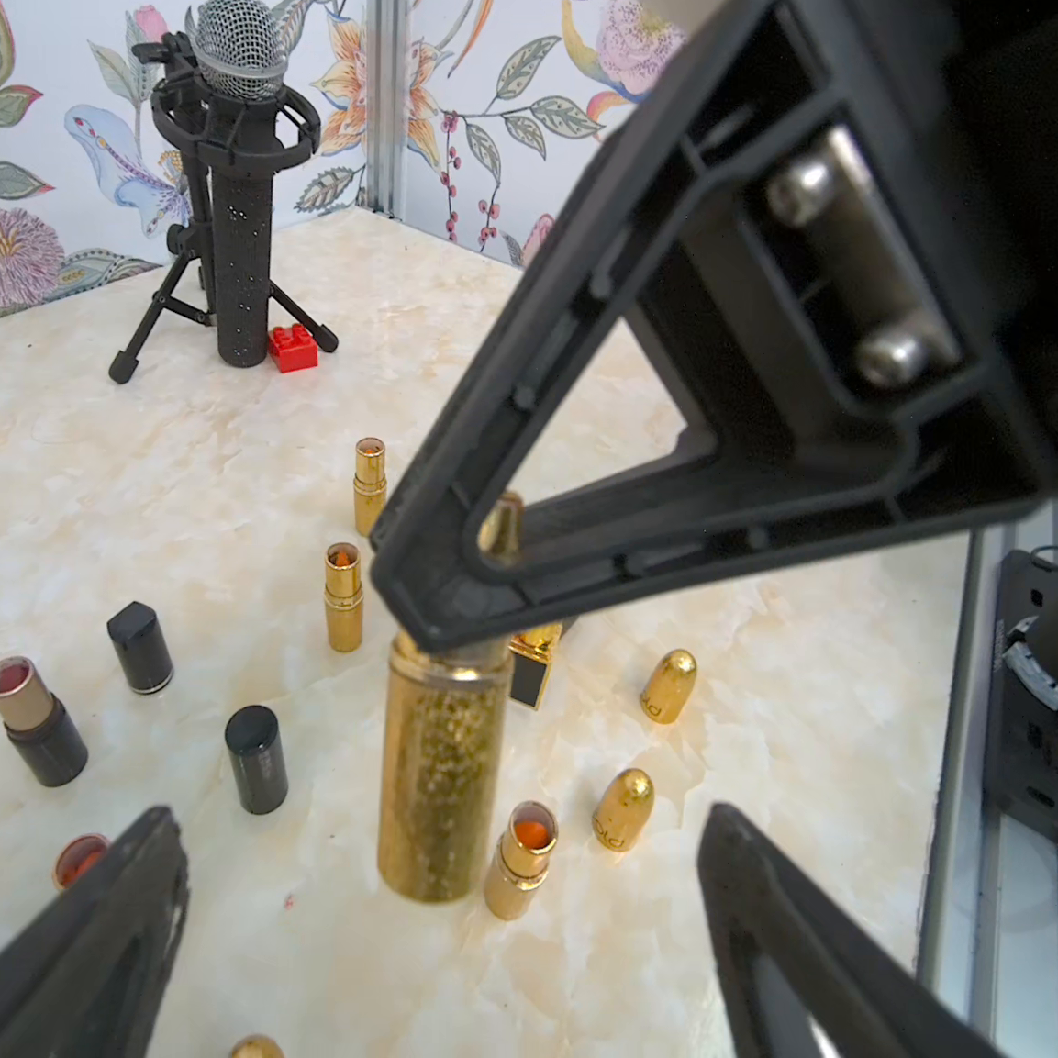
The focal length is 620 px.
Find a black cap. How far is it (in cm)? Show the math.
Position in the image: (137, 639)
Endpoints: (125, 607), (158, 690)
Apparent span = √((158 - 125)² + (690 - 607)²) = 89 px
True span ≈ 4.2 cm
Distance = focal length × true span / apparent span = 620 × 4.2 / 89 = 29.3 cm
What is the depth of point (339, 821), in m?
0.259
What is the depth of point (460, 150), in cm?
77.0
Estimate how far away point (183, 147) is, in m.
0.354
